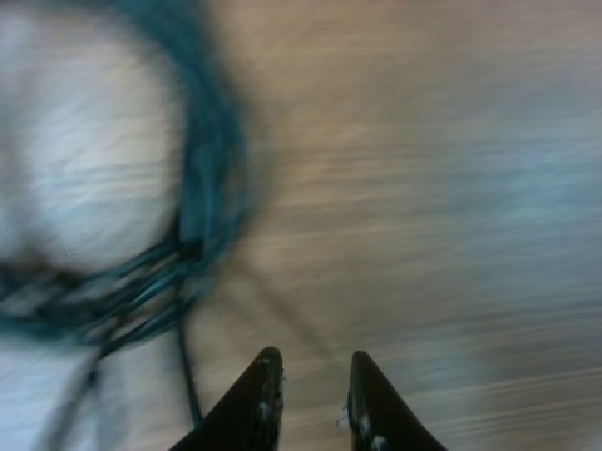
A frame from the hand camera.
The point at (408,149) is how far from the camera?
131 millimeters
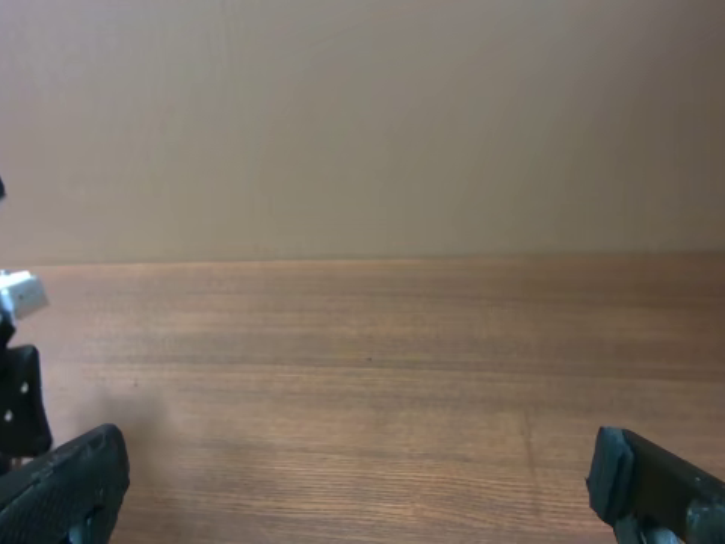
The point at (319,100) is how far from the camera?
560 millimeters
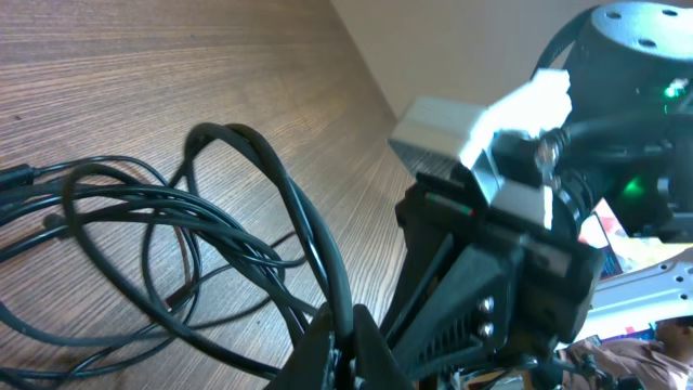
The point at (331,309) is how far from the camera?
81 millimeters
